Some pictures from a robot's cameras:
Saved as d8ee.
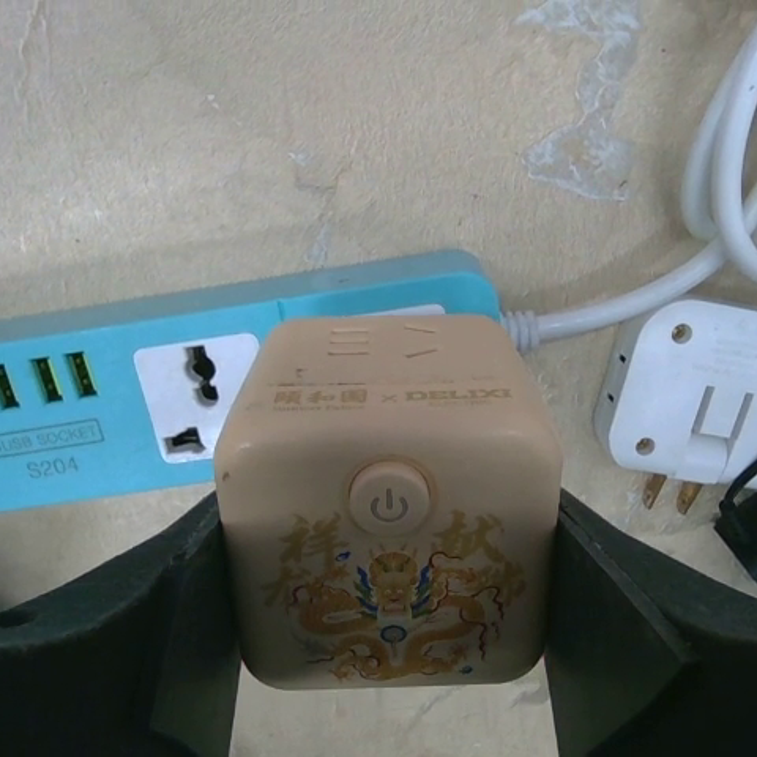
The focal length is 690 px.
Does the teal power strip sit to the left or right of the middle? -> Left.
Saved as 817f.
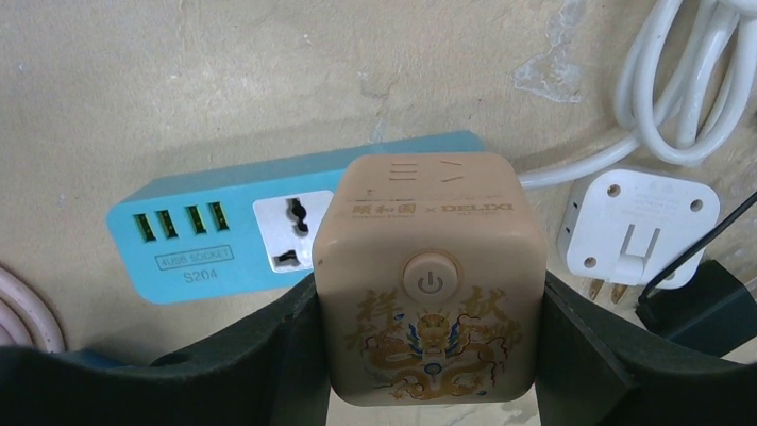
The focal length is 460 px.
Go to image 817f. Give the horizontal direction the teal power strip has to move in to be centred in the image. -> Right.
